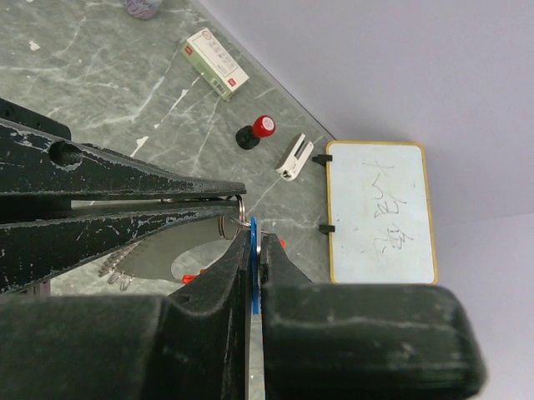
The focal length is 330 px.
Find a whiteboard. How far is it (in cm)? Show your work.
Pixel: (379, 203)
Endpoints: (329, 213), (430, 210)
Apparent size = √((430 − 329)² + (213 − 210)²) = 101 px
Real size ≈ 20.9 cm
Distance = focal length × real size / apparent size = 330 × 20.9 / 101 = 68.3 cm
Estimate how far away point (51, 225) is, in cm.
9.3
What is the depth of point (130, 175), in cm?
11.3
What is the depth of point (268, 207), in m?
0.60
